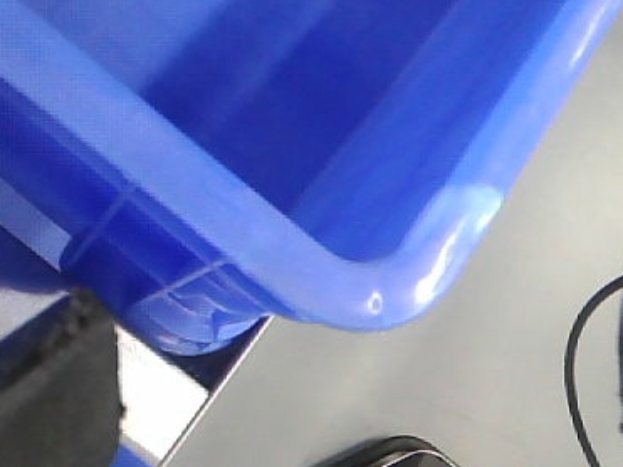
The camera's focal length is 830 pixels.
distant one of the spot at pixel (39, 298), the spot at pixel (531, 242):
The spot at pixel (531, 242)
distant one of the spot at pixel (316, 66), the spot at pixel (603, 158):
The spot at pixel (603, 158)
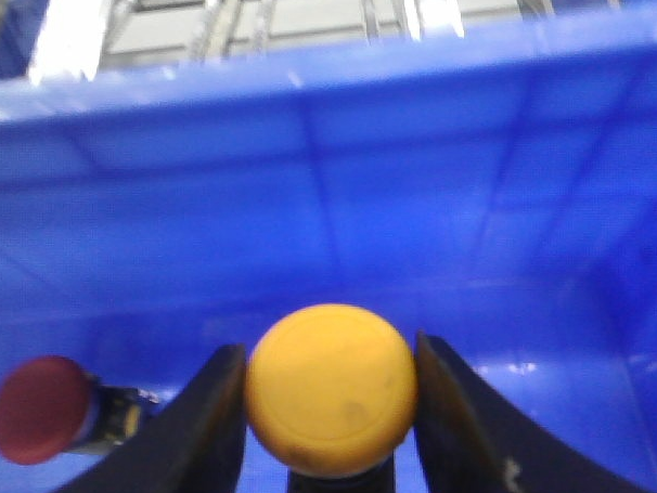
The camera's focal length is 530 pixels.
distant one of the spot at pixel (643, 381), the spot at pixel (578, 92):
The spot at pixel (643, 381)
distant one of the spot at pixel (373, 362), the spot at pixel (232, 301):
The spot at pixel (232, 301)
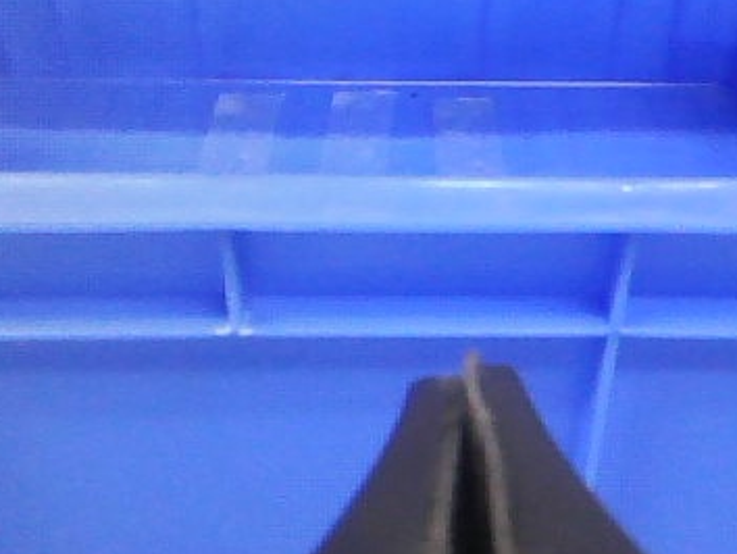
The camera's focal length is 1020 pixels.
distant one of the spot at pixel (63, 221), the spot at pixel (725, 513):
The spot at pixel (725, 513)
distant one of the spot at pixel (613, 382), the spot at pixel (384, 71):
The spot at pixel (384, 71)
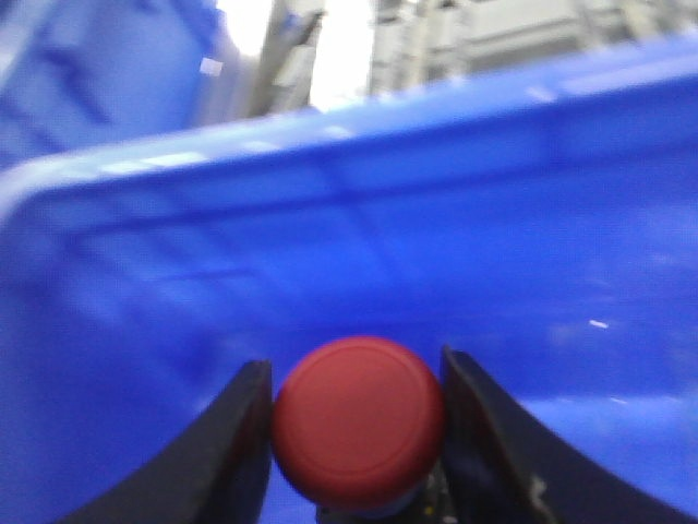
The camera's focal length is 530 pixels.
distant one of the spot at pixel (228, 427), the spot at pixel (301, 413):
The spot at pixel (301, 413)
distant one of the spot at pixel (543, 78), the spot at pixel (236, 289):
The spot at pixel (236, 289)
